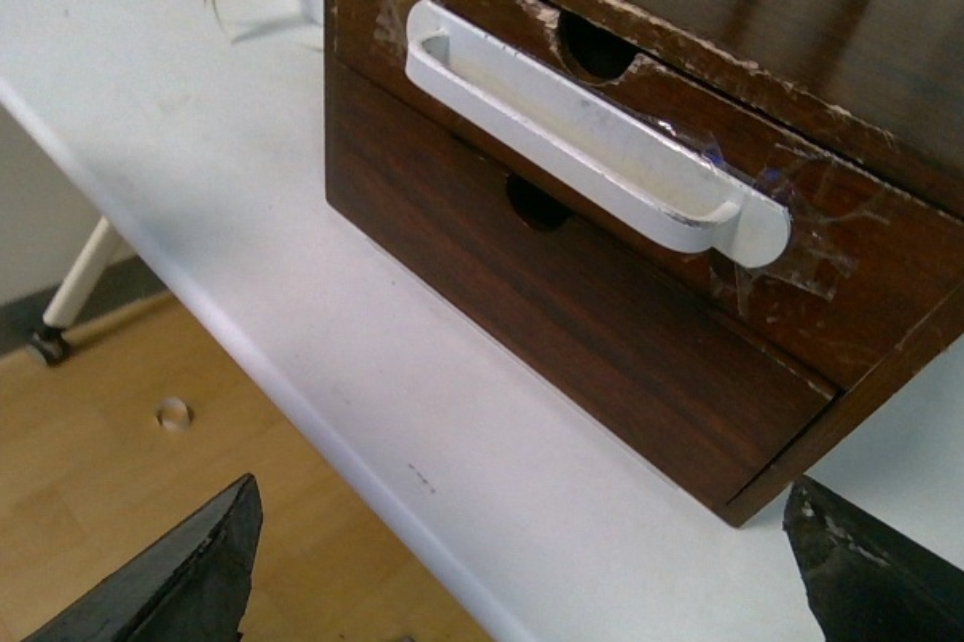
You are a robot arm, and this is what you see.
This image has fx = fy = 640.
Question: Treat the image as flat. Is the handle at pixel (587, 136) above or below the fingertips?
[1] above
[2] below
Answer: 1

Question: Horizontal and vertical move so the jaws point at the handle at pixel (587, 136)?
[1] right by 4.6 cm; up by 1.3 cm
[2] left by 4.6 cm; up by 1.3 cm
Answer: 1

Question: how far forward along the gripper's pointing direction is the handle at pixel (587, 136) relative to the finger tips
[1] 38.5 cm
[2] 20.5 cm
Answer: 2

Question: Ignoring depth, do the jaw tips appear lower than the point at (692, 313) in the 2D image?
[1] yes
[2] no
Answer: 1

